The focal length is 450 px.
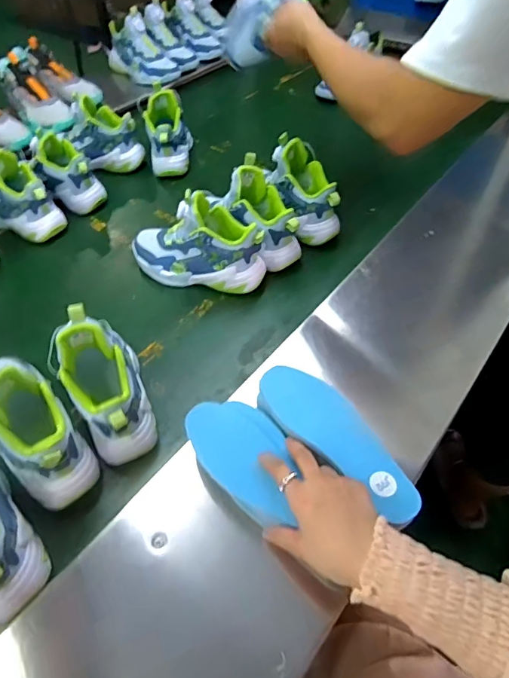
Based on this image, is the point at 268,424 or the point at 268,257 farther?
the point at 268,257

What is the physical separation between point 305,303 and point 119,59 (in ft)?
3.62

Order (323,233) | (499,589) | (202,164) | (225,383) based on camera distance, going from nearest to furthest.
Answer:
(499,589) → (225,383) → (323,233) → (202,164)

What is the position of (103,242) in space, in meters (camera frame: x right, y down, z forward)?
(-0.297, -0.191, 0.871)

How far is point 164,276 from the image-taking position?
0.77 m

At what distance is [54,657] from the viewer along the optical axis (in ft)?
1.46

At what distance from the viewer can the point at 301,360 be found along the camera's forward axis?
1.00 meters

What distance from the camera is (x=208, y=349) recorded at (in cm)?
69.9

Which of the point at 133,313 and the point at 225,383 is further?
the point at 133,313

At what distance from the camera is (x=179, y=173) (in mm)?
1021

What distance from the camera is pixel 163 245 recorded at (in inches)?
30.19

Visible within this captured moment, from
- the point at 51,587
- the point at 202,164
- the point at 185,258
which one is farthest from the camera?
the point at 202,164

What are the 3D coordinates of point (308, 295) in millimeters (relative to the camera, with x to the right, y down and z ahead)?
(91, -76, 785)

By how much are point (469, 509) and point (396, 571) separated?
3.439 ft

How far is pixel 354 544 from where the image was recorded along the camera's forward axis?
16.01 inches

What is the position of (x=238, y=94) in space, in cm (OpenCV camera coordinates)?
(-5.3, -79.0, 143.6)

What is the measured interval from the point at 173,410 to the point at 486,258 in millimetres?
1250

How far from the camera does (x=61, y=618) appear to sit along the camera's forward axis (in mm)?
456

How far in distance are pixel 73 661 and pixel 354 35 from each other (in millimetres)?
1530

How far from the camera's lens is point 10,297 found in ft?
2.59

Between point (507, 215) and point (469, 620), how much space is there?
1301 mm

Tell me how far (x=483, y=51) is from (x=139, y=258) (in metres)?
0.57

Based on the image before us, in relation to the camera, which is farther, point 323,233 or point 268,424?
point 323,233
